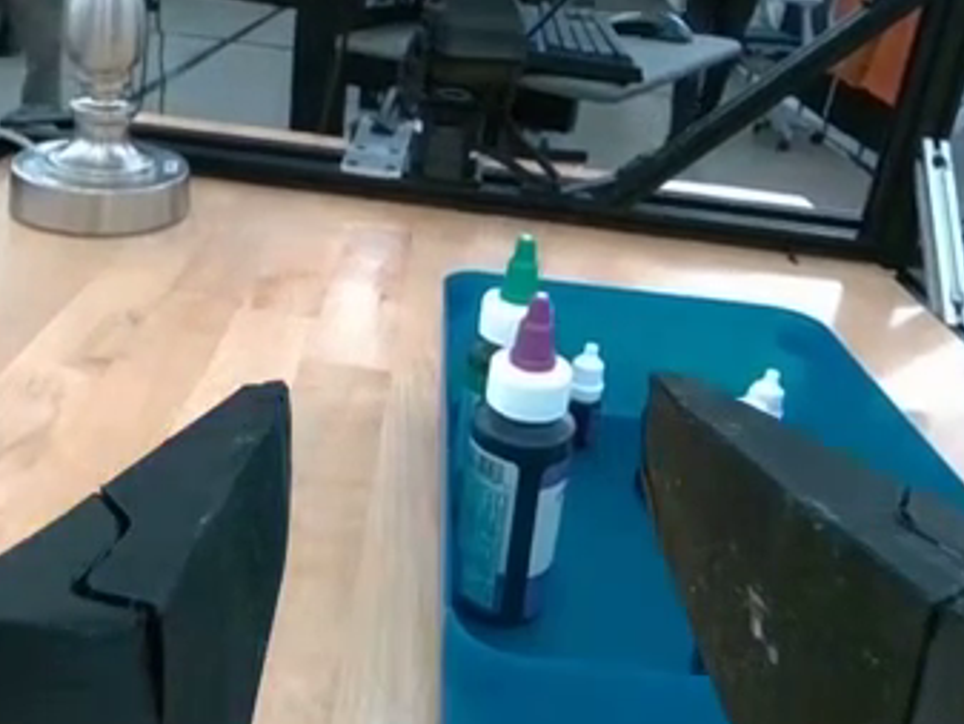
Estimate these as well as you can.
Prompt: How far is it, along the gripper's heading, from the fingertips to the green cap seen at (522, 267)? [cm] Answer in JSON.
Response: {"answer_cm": 23.1}

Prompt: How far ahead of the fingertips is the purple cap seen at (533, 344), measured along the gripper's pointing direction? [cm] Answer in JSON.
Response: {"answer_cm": 18.0}

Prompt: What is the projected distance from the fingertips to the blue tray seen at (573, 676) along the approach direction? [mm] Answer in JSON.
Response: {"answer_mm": 85}

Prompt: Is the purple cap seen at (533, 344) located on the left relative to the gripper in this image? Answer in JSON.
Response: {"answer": false}

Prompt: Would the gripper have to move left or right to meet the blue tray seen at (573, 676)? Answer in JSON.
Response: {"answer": "right"}

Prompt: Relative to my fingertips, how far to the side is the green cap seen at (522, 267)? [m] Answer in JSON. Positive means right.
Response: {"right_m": 0.045}

